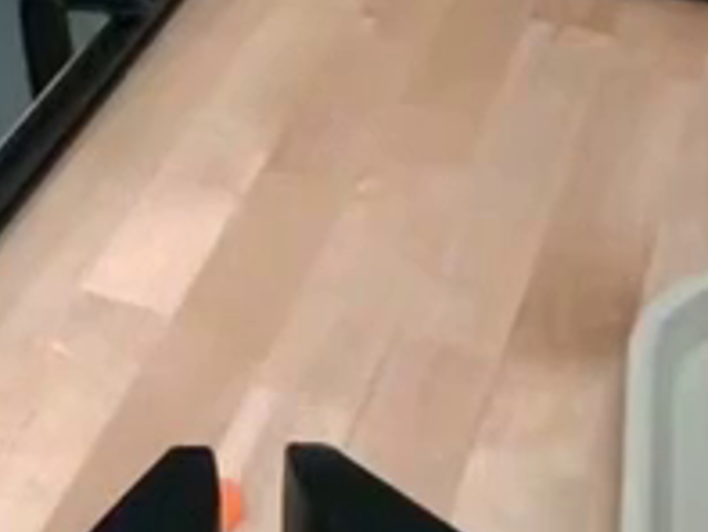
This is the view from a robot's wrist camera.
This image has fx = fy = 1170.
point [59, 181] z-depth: 58.5 centimetres
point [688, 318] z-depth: 53.0 centimetres
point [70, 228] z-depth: 56.1 centimetres
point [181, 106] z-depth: 63.7 centimetres
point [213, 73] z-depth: 66.1 centimetres
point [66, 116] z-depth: 61.1 centimetres
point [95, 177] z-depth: 59.0 centimetres
